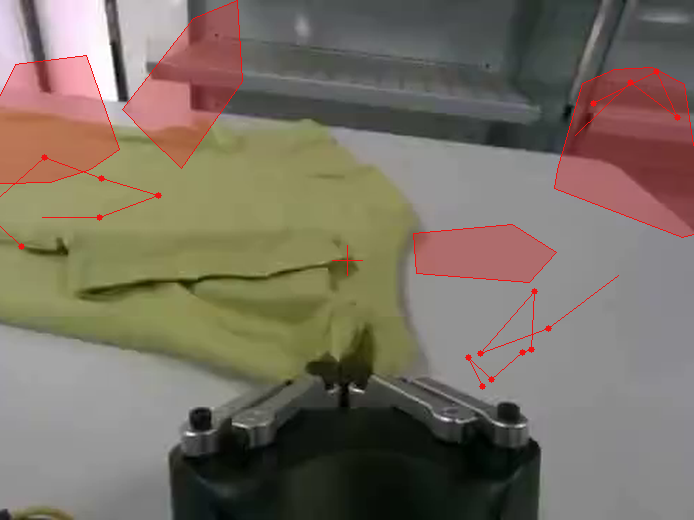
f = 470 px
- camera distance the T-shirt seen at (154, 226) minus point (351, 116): -1.083 meters
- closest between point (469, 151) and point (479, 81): point (469, 151)
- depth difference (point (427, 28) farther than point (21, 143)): 0.877 meters
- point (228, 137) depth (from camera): 0.486 meters
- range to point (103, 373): 0.213 meters
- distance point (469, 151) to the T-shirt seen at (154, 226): 0.372 meters
